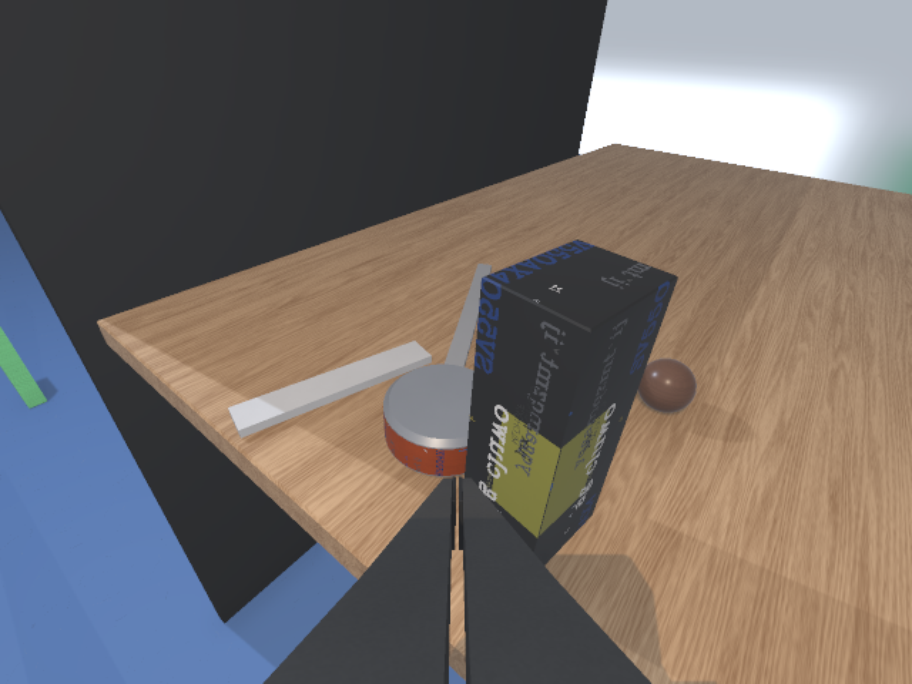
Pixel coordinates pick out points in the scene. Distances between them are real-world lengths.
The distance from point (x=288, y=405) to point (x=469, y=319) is 194 millimeters.
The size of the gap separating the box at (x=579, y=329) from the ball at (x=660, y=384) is 109 millimeters.
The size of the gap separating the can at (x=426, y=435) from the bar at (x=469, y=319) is 13 millimeters.
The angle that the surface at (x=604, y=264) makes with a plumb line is 90°.
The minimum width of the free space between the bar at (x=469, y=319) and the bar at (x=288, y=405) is 13 millimeters.
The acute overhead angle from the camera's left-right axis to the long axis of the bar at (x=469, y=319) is 80°.
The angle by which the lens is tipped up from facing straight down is 55°.
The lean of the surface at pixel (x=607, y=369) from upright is 0°.
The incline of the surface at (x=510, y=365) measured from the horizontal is 90°.
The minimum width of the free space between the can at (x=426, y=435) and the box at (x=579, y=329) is 20 millimeters.
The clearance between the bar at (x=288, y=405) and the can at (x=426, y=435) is 34 millimeters.
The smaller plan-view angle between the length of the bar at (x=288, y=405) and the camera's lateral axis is 36°.
